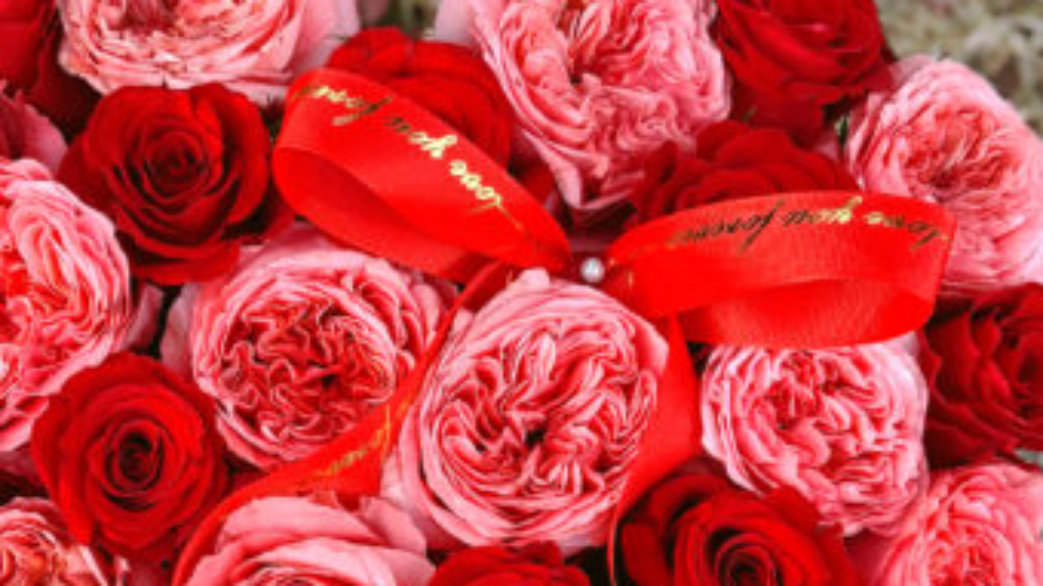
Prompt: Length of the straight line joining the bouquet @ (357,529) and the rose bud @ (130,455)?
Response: 5.5 cm

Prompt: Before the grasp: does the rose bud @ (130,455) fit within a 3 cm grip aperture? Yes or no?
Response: no

